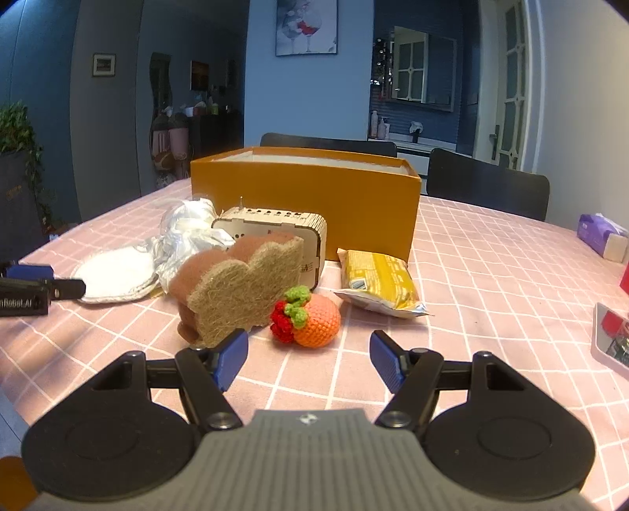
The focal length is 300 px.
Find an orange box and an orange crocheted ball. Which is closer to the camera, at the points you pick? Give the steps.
Orange box: at (365, 197), depth ≈ 32.5 cm
Orange crocheted ball: at (322, 327), depth ≈ 21.6 cm
Comparison: 21.6 < 32.5
Closer: orange crocheted ball
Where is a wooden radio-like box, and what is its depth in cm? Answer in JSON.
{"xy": [241, 222], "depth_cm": 28.5}
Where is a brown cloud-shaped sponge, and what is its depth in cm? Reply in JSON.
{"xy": [223, 291], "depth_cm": 19.5}
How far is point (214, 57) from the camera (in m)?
3.020
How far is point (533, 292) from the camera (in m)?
0.317
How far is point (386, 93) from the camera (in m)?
2.163
